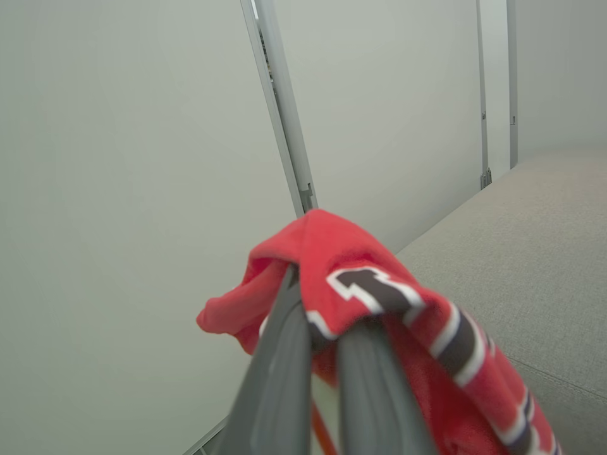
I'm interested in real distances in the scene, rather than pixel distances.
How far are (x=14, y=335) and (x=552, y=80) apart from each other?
1566 mm

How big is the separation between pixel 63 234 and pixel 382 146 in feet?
2.596

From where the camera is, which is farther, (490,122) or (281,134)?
(490,122)

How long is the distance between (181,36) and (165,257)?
0.402m

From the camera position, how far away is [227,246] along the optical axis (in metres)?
0.675

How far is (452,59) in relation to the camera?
1.075 meters

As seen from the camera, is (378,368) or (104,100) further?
(104,100)

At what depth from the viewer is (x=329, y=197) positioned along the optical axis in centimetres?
83.4

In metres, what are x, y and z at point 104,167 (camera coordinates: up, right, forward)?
(0.097, -0.320, 0.518)

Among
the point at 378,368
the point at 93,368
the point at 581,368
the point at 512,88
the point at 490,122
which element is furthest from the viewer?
the point at 490,122

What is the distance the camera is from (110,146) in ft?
1.702

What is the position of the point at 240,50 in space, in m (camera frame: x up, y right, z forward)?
(0.359, -0.126, 0.620)

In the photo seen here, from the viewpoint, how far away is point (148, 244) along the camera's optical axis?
579 mm

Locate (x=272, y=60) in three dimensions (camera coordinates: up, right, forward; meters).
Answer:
(0.365, -0.066, 0.668)

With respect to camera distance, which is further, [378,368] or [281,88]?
[281,88]

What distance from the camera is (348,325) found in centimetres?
6.4

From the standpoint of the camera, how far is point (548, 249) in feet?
1.624

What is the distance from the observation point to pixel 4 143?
44.0cm

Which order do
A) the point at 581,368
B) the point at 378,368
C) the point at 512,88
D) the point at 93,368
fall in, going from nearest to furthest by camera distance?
the point at 378,368, the point at 581,368, the point at 93,368, the point at 512,88

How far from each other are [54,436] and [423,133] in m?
1.195

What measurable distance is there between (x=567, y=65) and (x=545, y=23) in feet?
0.533

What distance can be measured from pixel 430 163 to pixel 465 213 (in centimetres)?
45.3

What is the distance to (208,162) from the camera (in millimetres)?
622
